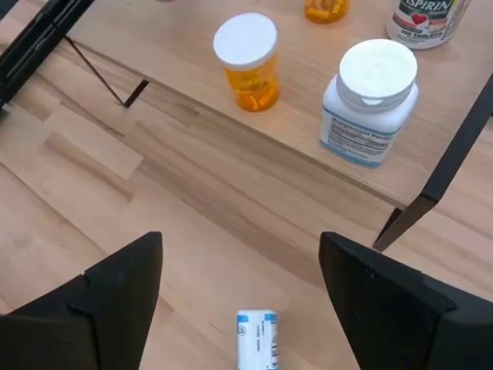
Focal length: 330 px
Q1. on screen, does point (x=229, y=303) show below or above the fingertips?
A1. below

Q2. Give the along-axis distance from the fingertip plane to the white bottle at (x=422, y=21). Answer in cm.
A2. 17.3

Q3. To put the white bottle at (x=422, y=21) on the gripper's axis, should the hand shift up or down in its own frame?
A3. up

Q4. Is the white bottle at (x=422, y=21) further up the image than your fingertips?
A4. yes

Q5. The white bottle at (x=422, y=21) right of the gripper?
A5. yes

